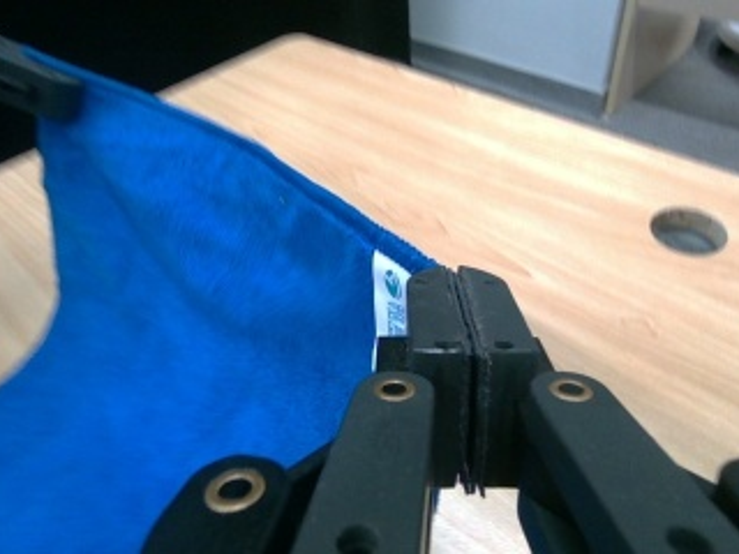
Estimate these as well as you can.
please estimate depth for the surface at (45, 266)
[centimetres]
About 41.1 cm from the camera.
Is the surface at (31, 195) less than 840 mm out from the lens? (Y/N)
Y
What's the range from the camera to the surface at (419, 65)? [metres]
Approximately 1.829 m.
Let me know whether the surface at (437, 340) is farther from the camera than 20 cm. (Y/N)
N
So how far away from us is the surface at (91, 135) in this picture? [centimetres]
I'd say 25.9 cm.
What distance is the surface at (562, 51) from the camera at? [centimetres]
About 145.2 cm from the camera.
